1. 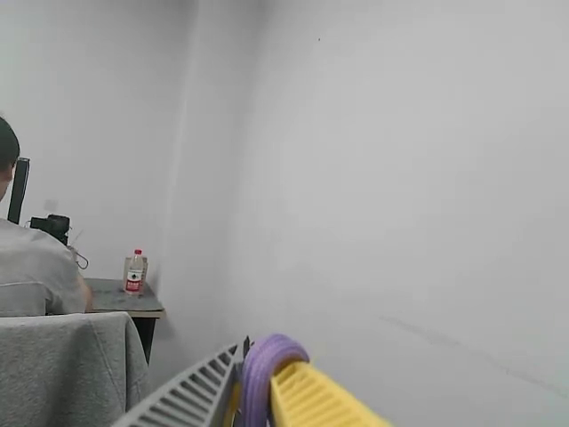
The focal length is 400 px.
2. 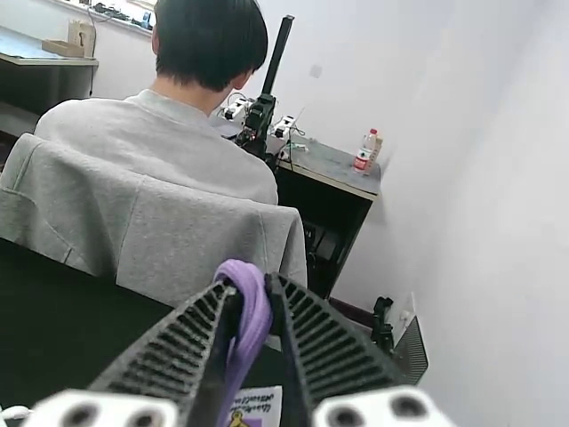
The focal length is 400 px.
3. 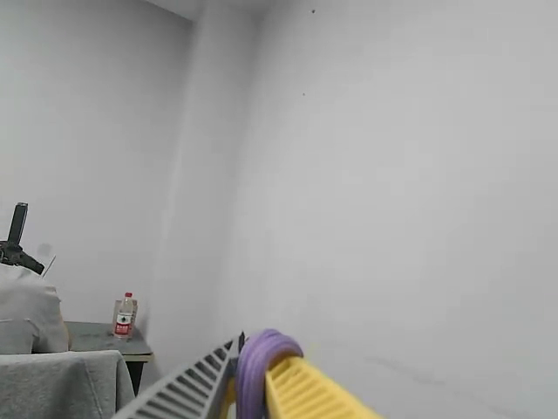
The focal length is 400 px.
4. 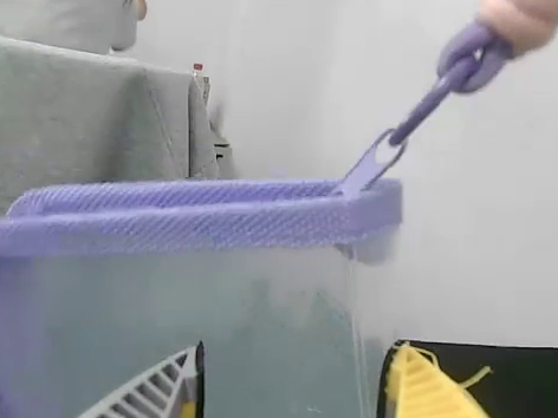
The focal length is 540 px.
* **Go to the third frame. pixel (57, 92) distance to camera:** 6.6 ft
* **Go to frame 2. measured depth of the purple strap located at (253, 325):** 0.4 ft
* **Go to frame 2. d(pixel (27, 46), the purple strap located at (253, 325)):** 9.2 ft
